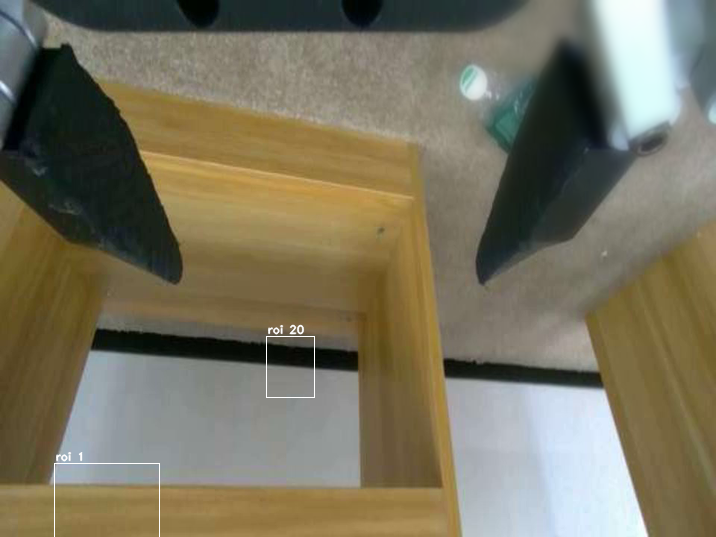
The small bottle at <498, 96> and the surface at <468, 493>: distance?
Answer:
0.898 metres
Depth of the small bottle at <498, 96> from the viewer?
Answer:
0.636 metres
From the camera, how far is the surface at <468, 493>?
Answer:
1.118 metres
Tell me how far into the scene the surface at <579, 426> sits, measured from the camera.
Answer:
1.323 metres
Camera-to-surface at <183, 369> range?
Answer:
1.048 metres
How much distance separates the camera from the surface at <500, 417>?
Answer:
1.260 metres
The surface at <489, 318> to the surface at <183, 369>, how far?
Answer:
0.932 metres
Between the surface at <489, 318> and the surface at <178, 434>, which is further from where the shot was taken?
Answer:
the surface at <489, 318>
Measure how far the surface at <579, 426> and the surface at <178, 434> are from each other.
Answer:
1.354 metres
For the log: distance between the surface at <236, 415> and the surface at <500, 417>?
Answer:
0.881 metres
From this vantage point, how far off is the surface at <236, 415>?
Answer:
1.034 metres
